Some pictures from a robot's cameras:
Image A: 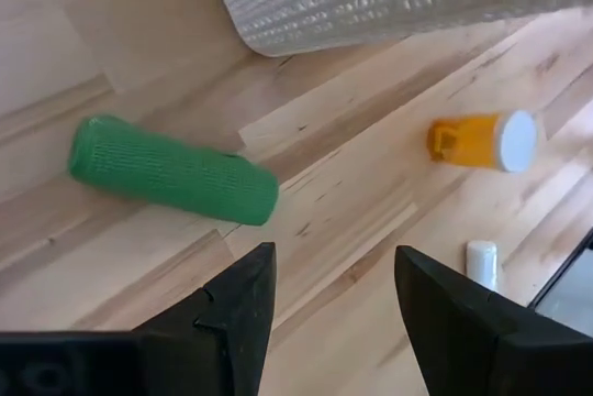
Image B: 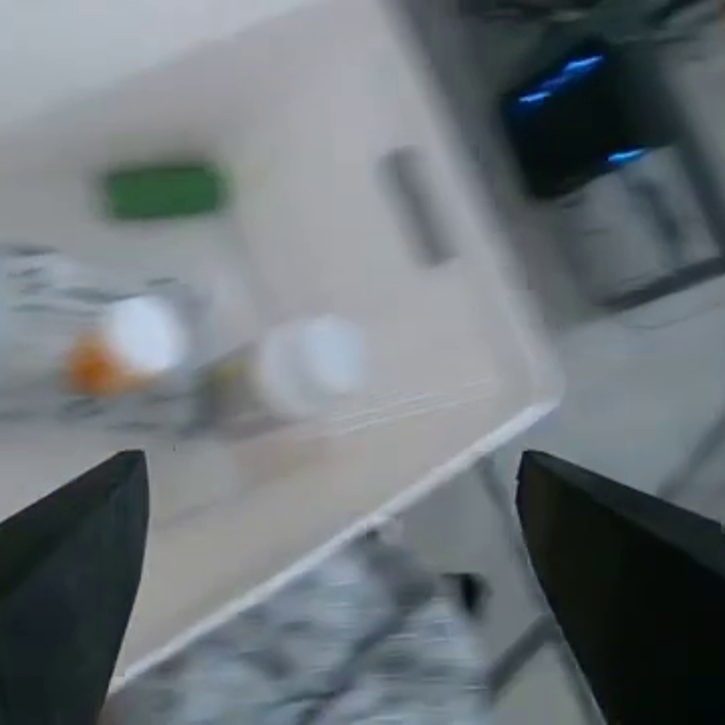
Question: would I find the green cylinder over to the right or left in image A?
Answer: left

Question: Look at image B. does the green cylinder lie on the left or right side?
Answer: left

